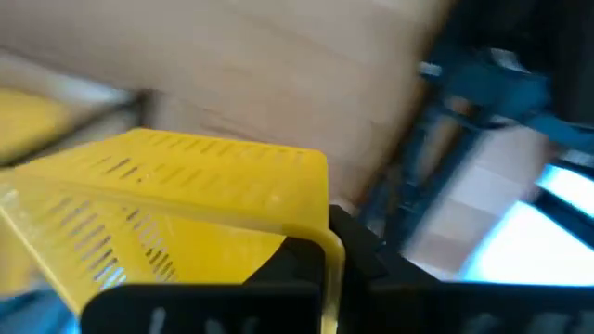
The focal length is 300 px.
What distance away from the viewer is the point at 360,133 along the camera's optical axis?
11.07 inches

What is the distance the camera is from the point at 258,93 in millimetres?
260

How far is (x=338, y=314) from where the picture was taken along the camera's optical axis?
80 mm

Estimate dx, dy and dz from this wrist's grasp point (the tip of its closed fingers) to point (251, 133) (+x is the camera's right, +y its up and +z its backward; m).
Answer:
(-0.053, 0.049, -0.167)

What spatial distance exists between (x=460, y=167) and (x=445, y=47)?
0.387 feet

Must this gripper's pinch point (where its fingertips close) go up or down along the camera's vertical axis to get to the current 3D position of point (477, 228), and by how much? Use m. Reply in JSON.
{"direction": "down", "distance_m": 0.054}

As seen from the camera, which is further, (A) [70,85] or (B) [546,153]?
(B) [546,153]

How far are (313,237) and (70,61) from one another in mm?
275

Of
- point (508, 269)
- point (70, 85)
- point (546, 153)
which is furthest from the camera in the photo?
point (508, 269)

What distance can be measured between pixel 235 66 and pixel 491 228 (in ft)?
1.08

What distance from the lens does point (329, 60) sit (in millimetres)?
250

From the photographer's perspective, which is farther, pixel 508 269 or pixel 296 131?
pixel 508 269

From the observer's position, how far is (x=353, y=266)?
0.07 metres

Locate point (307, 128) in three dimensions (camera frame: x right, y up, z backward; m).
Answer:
(0.010, 0.034, -0.277)

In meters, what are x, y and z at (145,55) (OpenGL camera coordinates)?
(-0.125, 0.091, -0.242)

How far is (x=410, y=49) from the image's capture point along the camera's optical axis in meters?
0.25

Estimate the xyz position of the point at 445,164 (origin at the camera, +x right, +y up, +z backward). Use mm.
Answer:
(148, 1, -293)

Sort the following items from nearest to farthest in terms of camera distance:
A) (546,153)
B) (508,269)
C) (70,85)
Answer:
(70,85)
(546,153)
(508,269)

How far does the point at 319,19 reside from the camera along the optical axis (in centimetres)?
23.5

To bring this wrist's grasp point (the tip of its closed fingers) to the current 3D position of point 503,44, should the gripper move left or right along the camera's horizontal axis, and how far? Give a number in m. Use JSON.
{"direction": "right", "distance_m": 0.143}

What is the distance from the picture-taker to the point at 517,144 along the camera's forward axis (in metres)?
0.29

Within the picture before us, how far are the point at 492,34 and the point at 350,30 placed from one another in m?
0.11

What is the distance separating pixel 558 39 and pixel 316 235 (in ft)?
0.63

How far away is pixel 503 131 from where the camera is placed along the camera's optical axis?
0.921 ft

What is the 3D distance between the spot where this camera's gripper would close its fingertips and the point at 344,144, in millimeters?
184

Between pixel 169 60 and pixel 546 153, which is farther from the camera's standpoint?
pixel 546 153

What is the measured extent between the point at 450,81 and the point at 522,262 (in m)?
0.26
